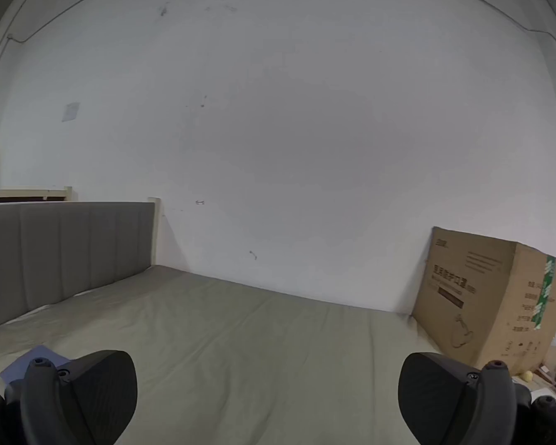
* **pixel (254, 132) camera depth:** 1.17 meters
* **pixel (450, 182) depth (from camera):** 1.06 meters
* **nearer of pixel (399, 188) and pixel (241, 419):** pixel (241, 419)
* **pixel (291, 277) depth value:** 1.19 meters
